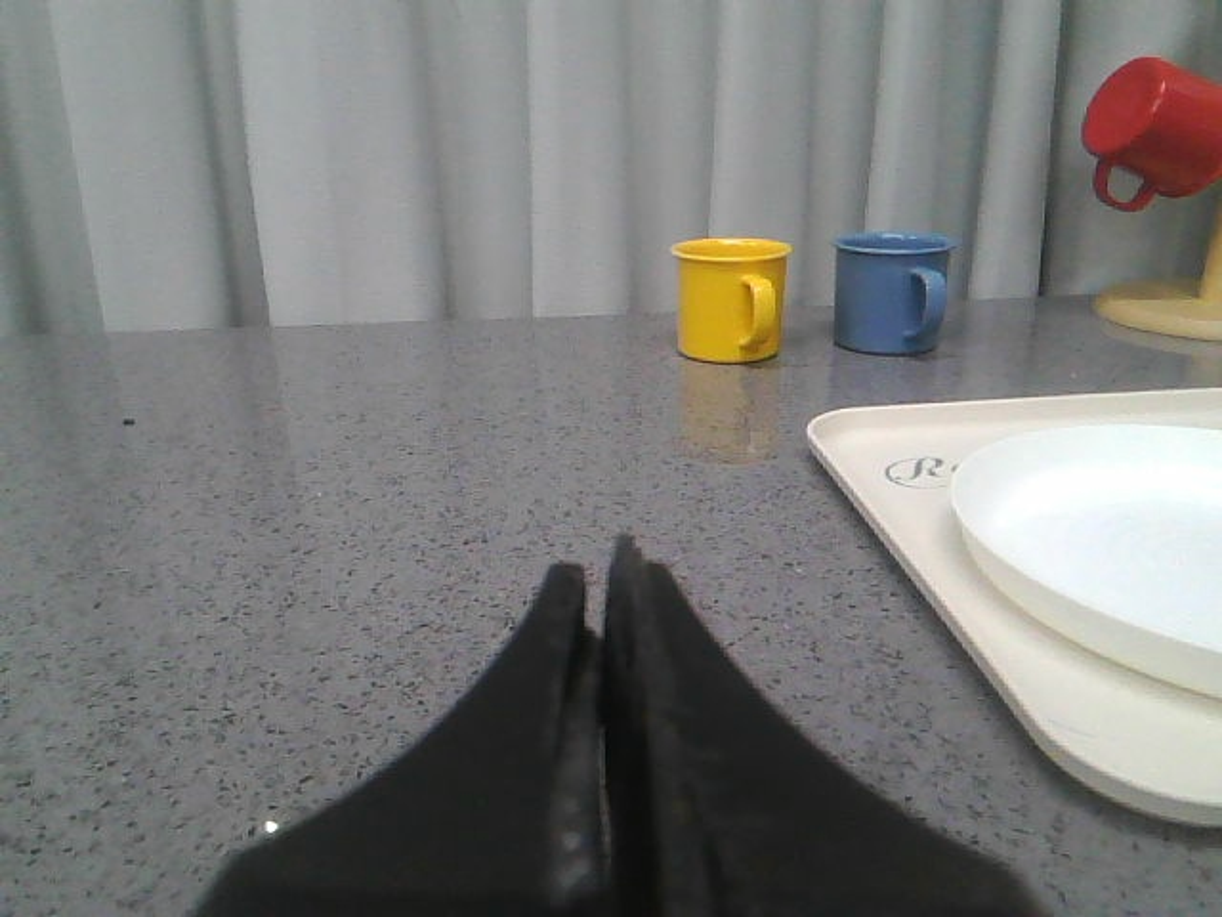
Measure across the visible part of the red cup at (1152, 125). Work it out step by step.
Actual size ≈ 9.1 cm
Edges: (1152, 58), (1152, 197)
Apparent size = 197 − 58 = 139 px
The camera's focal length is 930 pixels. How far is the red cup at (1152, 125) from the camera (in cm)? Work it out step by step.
Distance from the camera = focal length × actual size / apparent size = 930 × 9.1 / 139 = 60.9 cm
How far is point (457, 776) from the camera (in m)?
0.07
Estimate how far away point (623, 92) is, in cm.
68.2
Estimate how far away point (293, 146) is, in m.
0.67
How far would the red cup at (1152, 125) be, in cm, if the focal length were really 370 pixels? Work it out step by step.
Distance from the camera = focal length × actual size / apparent size = 370 × 9.1 / 139 = 24.2 cm
